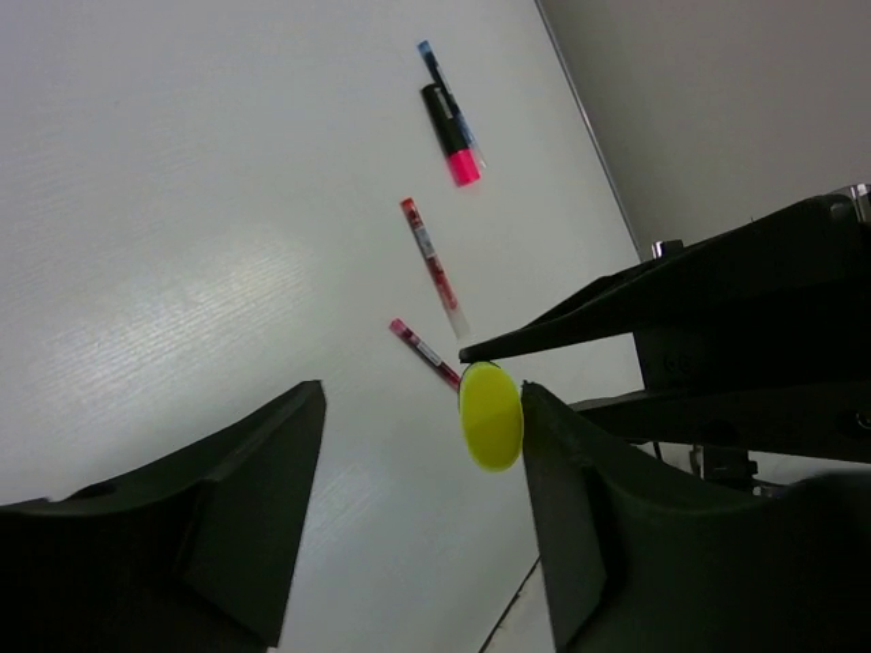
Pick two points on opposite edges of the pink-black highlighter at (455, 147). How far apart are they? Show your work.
Physical size ≈ 10.4 cm
Endpoints: (432, 84), (469, 182)
Apparent size = √((469 − 432)² + (182 − 84)²) = 105 px
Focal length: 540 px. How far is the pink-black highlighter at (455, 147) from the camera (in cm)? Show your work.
Depth = focal length × physical size ÷ apparent size = 540 × 10.4 ÷ 105 = 53.5 cm
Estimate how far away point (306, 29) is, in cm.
45.2
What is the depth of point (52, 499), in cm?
28.9
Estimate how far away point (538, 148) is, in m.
0.665
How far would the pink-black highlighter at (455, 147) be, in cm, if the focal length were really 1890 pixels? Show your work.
Depth = focal length × physical size ÷ apparent size = 1890 × 10.4 ÷ 105 = 187.2 cm
